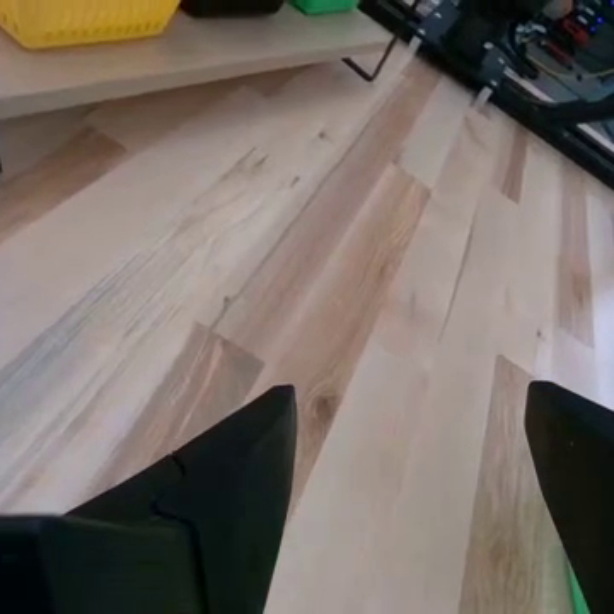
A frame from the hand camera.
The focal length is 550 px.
Operator: how far left right up down to get on the yellow basket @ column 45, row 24
A) 6.3 inches to the right; 3.7 inches up
B) 6.3 inches to the left; 3.7 inches up
C) 6.3 inches to the left; 3.7 inches down
D) 6.3 inches to the right; 3.7 inches down
Robot: B)
Operator: What's the offset between my fingertips and the wooden board @ column 208, row 50, per axis of my own frame?
A) 4.3 inches to the left; 3.7 inches down; 11.5 inches forward
B) 4.3 inches to the left; 3.7 inches up; 11.5 inches forward
C) 4.3 inches to the right; 3.7 inches down; 11.5 inches forward
D) 4.3 inches to the right; 3.7 inches up; 11.5 inches forward
Robot: B)
Operator: How far does the hand have to reach forward to get level with the yellow basket?
A) 4.3 inches
B) 2.4 inches
C) 1.4 inches
D) 7.6 inches
Robot: D)
